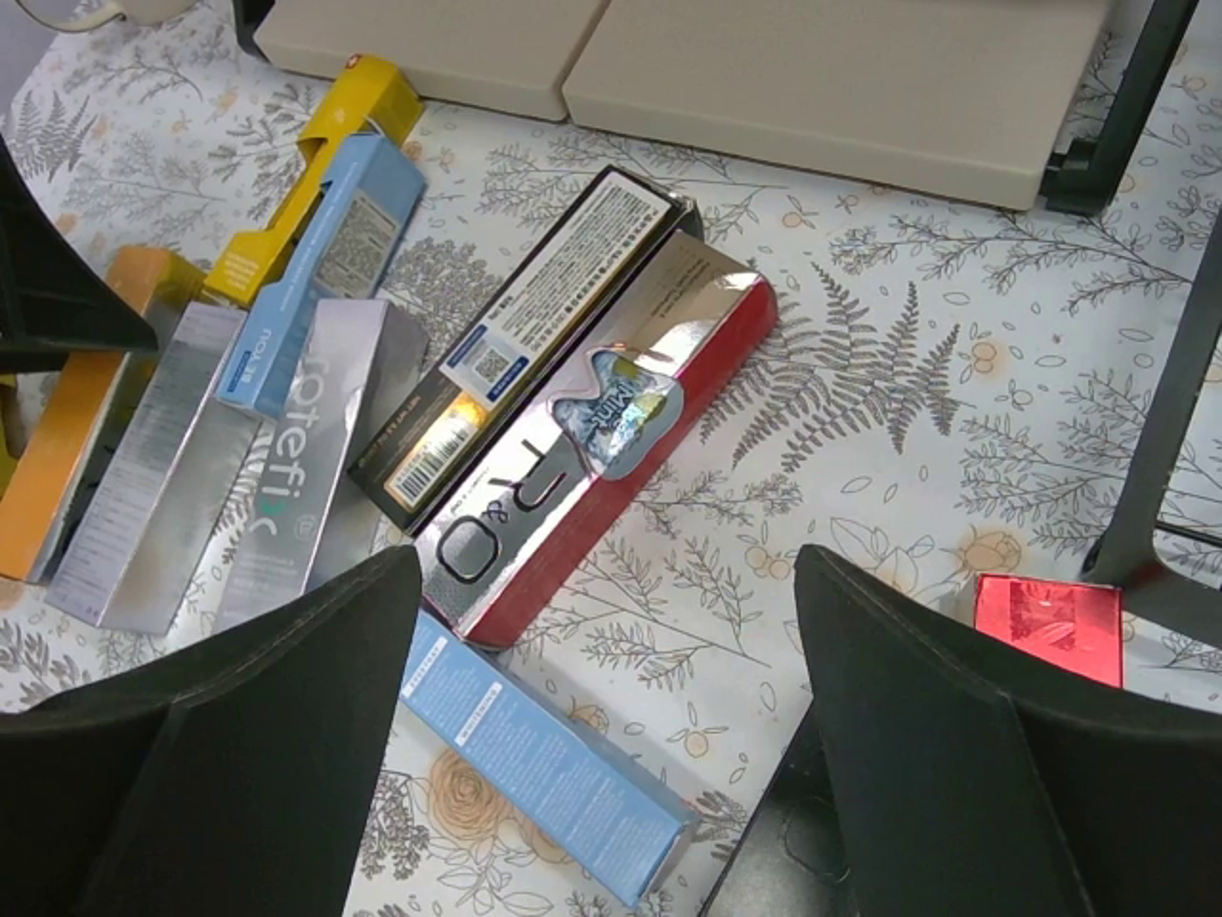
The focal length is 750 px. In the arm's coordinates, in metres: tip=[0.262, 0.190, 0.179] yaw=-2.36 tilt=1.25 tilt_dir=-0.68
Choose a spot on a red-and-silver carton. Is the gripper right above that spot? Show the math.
Red-and-silver carton: at (602, 449)
Going straight down, the gripper lands at: (735, 655)
Error right in the picture ≈ -0.042 m
Error up in the picture ≈ 0.077 m
Picture right, in the arm's axes = (cos(yaw), sin(yaw)) = (cos(-2.36), sin(-2.36)) = (-0.710, -0.704)
Picture up, in the arm's axes = (-sin(yaw), cos(yaw)) = (0.704, -0.710)
Move = error right × picture right + error up × picture up = -0.042 × (-0.710, -0.704) + 0.077 × (0.704, -0.710) = (0.084, -0.025) m
Target = tip + move = (0.262, 0.190) + (0.084, -0.025) = (0.346, 0.165) m
Length of the move = √(0.084² + (-0.025)²) = 0.088 m
Lined up (within 0.02 m)? 0.088 ≥ 0.02, so no
